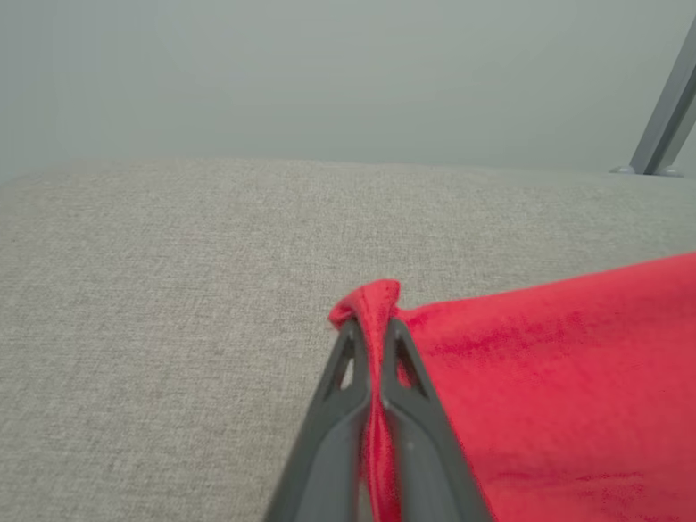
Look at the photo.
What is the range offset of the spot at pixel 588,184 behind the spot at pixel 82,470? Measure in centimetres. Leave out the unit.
16.0

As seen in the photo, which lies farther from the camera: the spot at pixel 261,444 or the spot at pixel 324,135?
spot at pixel 324,135

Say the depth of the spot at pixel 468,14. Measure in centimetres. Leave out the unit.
47.4

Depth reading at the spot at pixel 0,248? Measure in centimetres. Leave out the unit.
25.0

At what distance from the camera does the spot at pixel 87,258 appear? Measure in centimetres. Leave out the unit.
23.6

